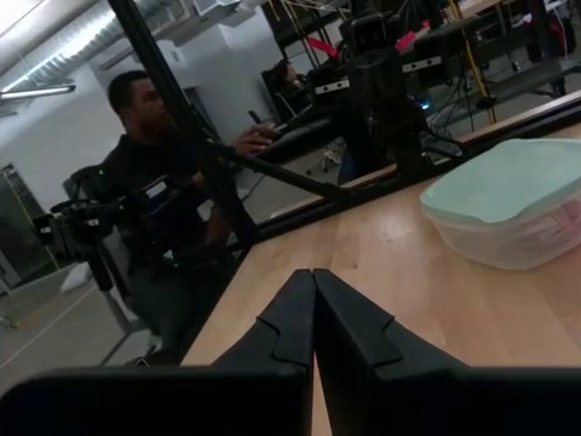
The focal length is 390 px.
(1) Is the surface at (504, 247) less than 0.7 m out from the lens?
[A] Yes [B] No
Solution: A
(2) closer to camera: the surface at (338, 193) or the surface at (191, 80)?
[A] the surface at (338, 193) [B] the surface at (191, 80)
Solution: A
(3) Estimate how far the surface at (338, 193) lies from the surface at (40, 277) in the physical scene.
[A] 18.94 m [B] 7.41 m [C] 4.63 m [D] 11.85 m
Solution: C
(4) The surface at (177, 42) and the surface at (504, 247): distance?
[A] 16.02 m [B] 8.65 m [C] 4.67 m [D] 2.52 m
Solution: C
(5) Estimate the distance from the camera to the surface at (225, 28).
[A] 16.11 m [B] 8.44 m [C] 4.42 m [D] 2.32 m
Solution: C
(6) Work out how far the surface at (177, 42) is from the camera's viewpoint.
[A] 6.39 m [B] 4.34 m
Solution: B
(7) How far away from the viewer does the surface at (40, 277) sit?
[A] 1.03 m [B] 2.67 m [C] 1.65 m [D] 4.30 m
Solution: D
